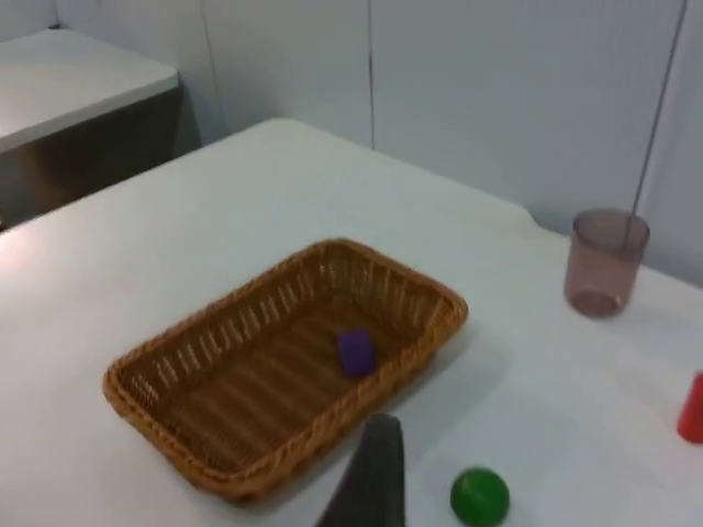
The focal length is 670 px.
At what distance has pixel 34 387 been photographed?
64.9 centimetres

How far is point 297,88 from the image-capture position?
109.3cm

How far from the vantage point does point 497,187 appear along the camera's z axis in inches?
35.30

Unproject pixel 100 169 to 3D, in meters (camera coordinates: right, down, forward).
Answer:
(-0.611, -0.277, 1.649)

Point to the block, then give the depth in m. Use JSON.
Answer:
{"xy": [354, 351], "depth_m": 0.626}

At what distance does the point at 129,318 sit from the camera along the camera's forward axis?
726 millimetres

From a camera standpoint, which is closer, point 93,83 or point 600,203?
point 600,203

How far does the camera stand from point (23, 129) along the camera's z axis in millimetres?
1136

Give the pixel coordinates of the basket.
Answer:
[177,434]

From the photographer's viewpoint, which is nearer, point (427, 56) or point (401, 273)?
point (401, 273)

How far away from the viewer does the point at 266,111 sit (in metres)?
1.19

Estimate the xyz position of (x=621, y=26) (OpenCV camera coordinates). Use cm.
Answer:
(27.2, -25.7, 67.9)

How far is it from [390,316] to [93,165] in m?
1.21

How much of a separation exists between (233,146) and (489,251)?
481 millimetres

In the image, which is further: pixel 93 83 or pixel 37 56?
pixel 37 56

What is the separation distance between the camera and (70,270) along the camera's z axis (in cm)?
80.6

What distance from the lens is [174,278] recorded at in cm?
78.4

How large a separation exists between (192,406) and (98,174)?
1211mm

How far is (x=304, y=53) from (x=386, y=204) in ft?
1.01
